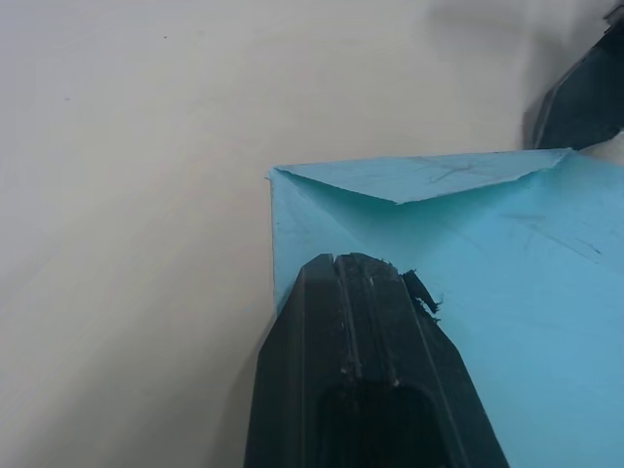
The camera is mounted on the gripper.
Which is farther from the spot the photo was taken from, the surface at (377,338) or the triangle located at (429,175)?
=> triangle located at (429,175)
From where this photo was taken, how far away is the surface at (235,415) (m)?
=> 0.090
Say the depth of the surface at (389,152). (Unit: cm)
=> 13.9
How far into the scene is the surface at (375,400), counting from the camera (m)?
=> 0.056
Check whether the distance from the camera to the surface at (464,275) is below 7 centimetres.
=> no
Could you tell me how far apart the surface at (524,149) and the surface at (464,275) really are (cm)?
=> 7.5
